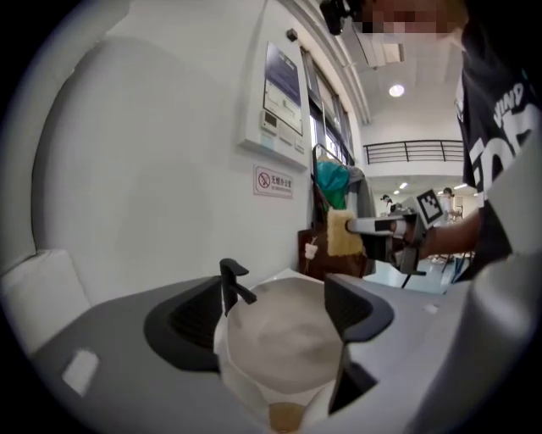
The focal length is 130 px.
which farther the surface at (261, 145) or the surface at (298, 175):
The surface at (298, 175)
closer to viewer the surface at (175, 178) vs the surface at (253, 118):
The surface at (175, 178)
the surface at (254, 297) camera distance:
25.5 centimetres
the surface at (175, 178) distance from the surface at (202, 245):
20.2 centimetres
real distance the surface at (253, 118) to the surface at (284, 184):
32.0 centimetres
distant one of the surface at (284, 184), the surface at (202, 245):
The surface at (284, 184)
